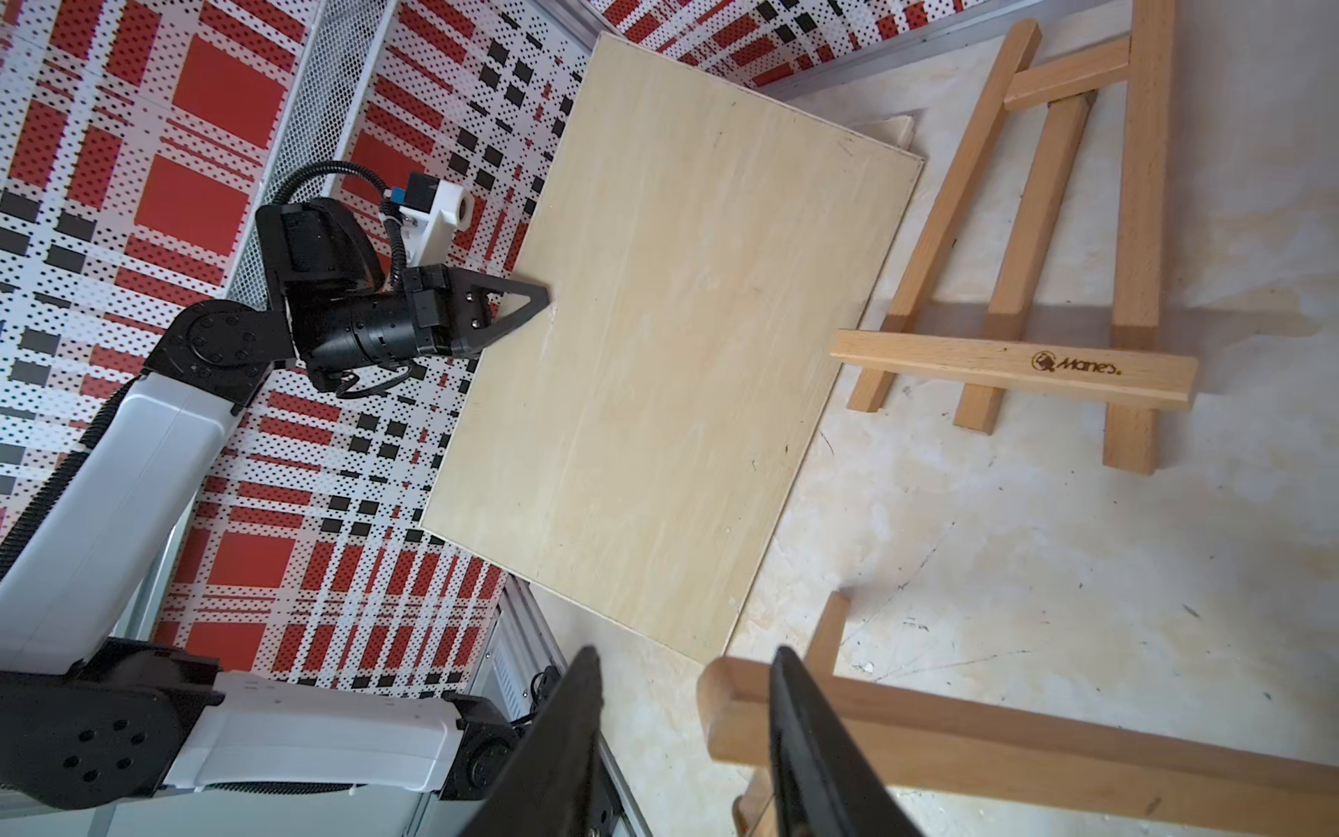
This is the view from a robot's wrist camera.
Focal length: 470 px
(1) Across, is the pale board at 713,228 bigger than 0.5 m? Write 1 for yes and 0 for no.
Solution: 0
(2) How long is the pale board at 713,228 please? Tell me briefly.
Solution: Physically, the pale board at 713,228 is about 0.448 m in length.
(3) Between the wooden leg at 932,742 and the pale board at 713,228, how far is it? Tell me briefly.
Solution: The pale board at 713,228 and the wooden leg at 932,742 are 0.371 m apart.
(4) Work out how far the pale board at 713,228 is from the camera's viewpoint. Tell me briefly.
Solution: In this image, the depth of the pale board at 713,228 is roughly 0.412 m.
